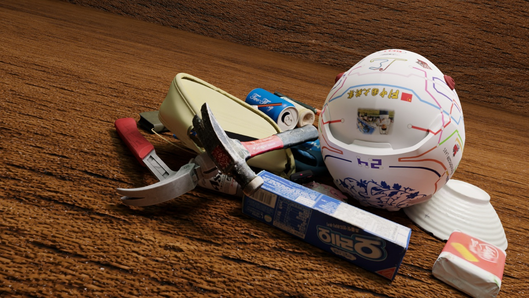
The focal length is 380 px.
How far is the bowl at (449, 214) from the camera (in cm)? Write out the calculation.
Edges: (403, 209), (502, 226)
Actual size parallel to the image plane ≈ 17.6 cm
Size in pixels = sqrt((502 - 403)^2 + (226 - 209)^2) = 100 px
Depth = focal length * actual size / size in pixels = 380 * 17.6 / 100 = 66.9 cm
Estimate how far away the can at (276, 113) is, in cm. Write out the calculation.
Edges: (251, 90), (296, 125)
Actual size parallel to the image plane ≈ 14.7 cm
Size in pixels = sqrt((296 - 251)^2 + (125 - 90)^2) = 57 px
Depth = focal length * actual size / size in pixels = 380 * 14.7 / 57 = 98.0 cm
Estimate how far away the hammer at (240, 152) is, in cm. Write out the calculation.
Edges: (243, 191), (315, 128)
Actual size parallel to the image plane ≈ 15.7 cm
Size in pixels = sqrt((315 - 243)^2 + (191 - 128)^2) = 96 px
Depth = focal length * actual size / size in pixels = 380 * 15.7 / 96 = 62.1 cm
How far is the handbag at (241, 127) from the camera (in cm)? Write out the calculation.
Edges: (161, 104), (294, 172)
Actual size parallel to the image plane ≈ 26.2 cm
Size in pixels = sqrt((294 - 161)^2 + (172 - 104)^2) = 149 px
Depth = focal length * actual size / size in pixels = 380 * 26.2 / 149 = 66.8 cm
